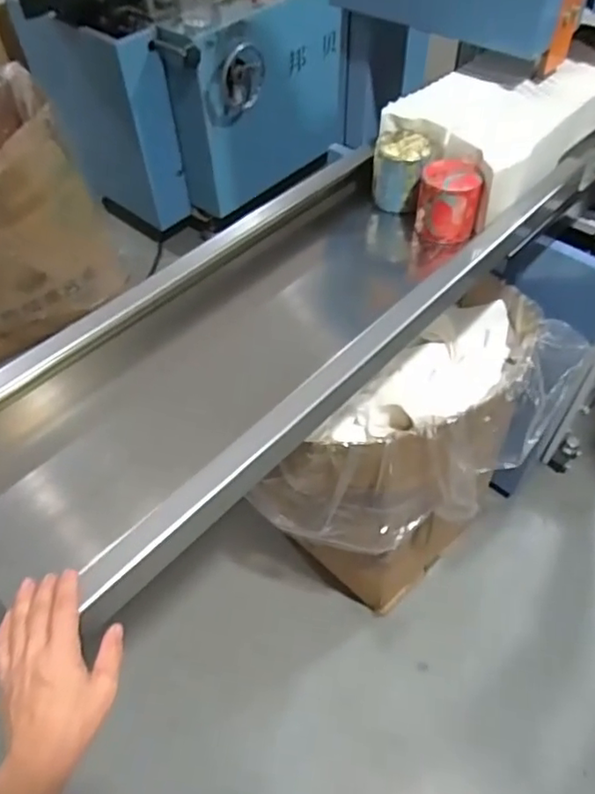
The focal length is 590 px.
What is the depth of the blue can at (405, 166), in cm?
91.1
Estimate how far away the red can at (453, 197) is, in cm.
86.8
